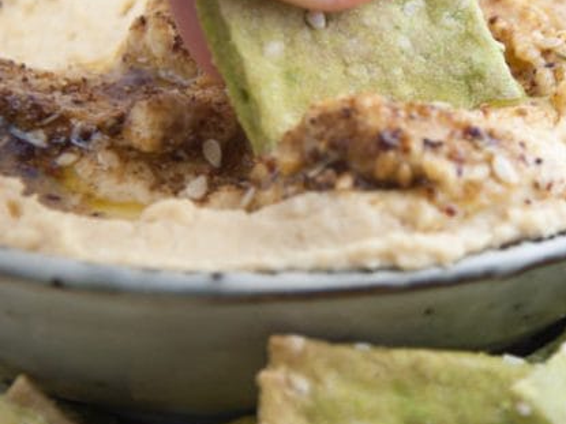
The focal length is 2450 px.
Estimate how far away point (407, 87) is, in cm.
26.0
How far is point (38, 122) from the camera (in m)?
0.258
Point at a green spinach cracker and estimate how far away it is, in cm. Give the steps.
Pixel: (359, 41)
Opposite edges: (217, 64), (484, 22)
Size in pixels = √((484 − 217)² + (64 − 22)²) = 270 px
True size ≈ 2.9 cm
Distance from the camera = focal length × true size / size in pixels = 2450 × 2.9 / 270 = 26.3 cm
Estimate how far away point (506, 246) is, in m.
0.243
